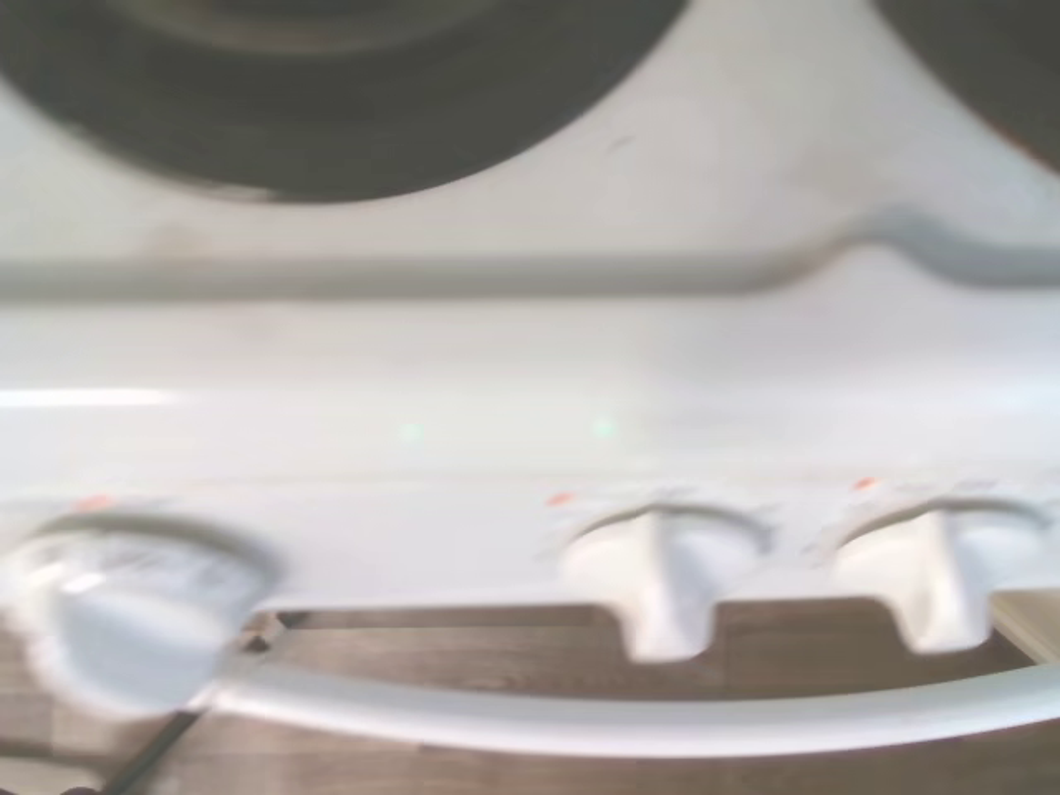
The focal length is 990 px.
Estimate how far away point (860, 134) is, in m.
0.21
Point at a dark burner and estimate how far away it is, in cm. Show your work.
Pixel: (330, 81)
Endpoints: (28, 101), (597, 101)
Size in the image = 597 - 28 = 569 px
Physical size ≈ 11.9 cm
Depth = focal length × physical size / size in the image = 990 × 11.9 / 569 = 20.7 cm
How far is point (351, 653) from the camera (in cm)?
113.9
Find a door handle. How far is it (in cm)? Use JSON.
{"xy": [582, 722], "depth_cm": 34.1}
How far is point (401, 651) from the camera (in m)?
1.14
